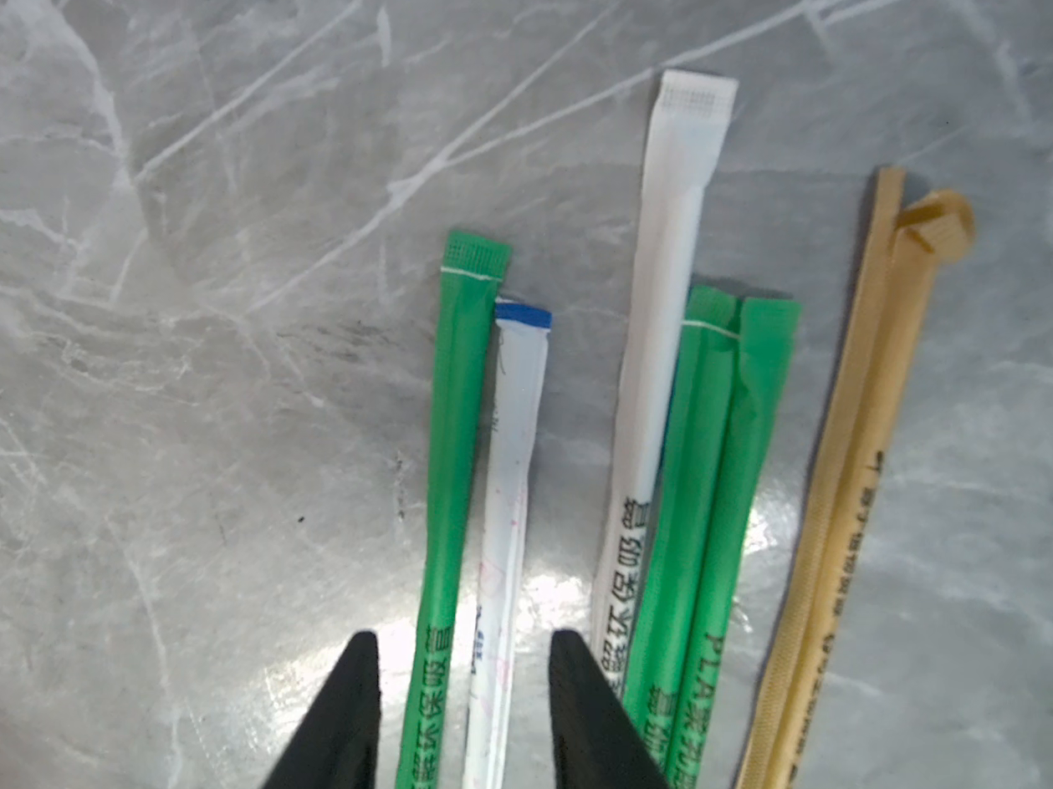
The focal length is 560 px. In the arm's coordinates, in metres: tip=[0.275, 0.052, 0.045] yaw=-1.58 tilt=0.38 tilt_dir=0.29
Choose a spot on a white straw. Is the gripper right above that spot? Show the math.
White straw: at (523, 323)
Going straight down, the gripper lands at: (488, 563)
Offset right in the image ≈ 0.007 m
Offset up in the image ≈ 0.052 m
Image right, in the arm's axes = (cos(yaw), sin(yaw)) = (cos(-1.58), sin(-1.58)) = (-0.009, -1.000)
Image up, in the arm's axes = (-sin(yaw), cos(yaw)) = (1.000, -0.009)
Move = offset right × image right + offset up × image up = 0.007 × (-0.009, -1.000) + 0.052 × (1.000, -0.009) = (0.052, -0.007) m
Target = tip + move = (0.275, 0.052) + (0.052, -0.007) = (0.327, 0.045) m
Distance to move = √(0.052² + (-0.007)²) = 0.052 m
Lined up (within 0.02 m)? 0.052 ≥ 0.02, so no
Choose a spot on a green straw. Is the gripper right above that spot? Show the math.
Green straw: at (478, 257)
Going straight down, the gripper lands at: (488, 563)
Offset right in the image ≈ -0.003 m
Offset up in the image ≈ 0.065 m
Image right, in the arm's axes = (cos(yaw), sin(yaw)) = (cos(-1.58), sin(-1.58)) = (-0.009, -1.000)
Image up, in the arm's axes = (-sin(yaw), cos(yaw)) = (1.000, -0.009)
Move = offset right × image right + offset up × image up = -0.003 × (-0.009, -1.000) + 0.065 × (1.000, -0.009) = (0.065, 0.002) m
Target = tip + move = (0.275, 0.052) + (0.065, 0.002) = (0.340, 0.054) m
Distance to move = √(0.065² + 0.002²) = 0.065 m
Lined up (within 0.02 m)? 0.065 ≥ 0.02, so no
